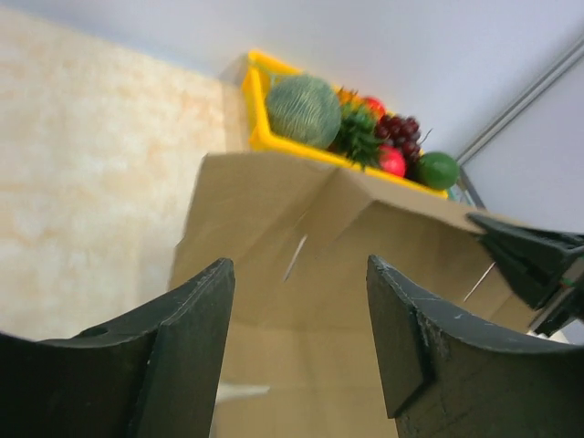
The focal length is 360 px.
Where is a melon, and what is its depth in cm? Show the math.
Location: (303, 105)
Opposite edges: (266, 97), (340, 120)
Span in pixels = √((340 - 266)² + (120 - 97)²) = 77 px
True span ≈ 11.2 cm
Depth = focal length × true span / span in pixels = 360 × 11.2 / 77 = 52.4 cm
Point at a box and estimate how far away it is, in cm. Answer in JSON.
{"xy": [256, 82], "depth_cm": 54.9}
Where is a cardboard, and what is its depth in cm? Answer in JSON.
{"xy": [301, 337], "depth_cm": 37.5}
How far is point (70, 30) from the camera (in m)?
0.508
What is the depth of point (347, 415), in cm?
34.3
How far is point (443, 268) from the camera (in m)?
0.367
